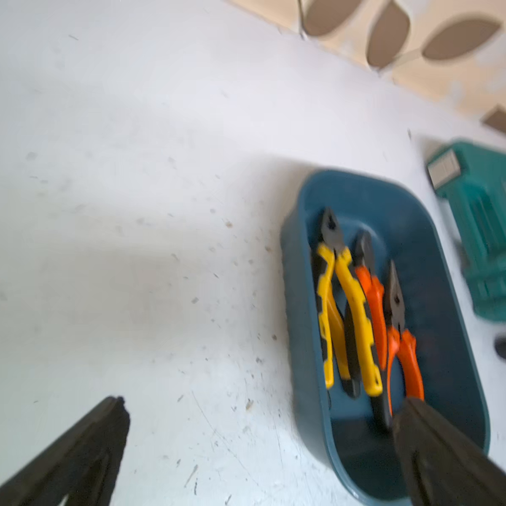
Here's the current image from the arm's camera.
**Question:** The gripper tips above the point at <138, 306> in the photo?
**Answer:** No.

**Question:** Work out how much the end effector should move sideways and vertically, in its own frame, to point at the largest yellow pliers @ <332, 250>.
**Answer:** It's 68 mm to the right and 35 mm down in the gripper's frame.

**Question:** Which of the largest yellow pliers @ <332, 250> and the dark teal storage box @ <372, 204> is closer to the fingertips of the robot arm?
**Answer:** The largest yellow pliers sit closer.

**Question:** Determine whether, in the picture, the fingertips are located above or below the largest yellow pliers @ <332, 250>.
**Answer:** The fingertips appear below the largest yellow pliers @ <332, 250> in the picture.

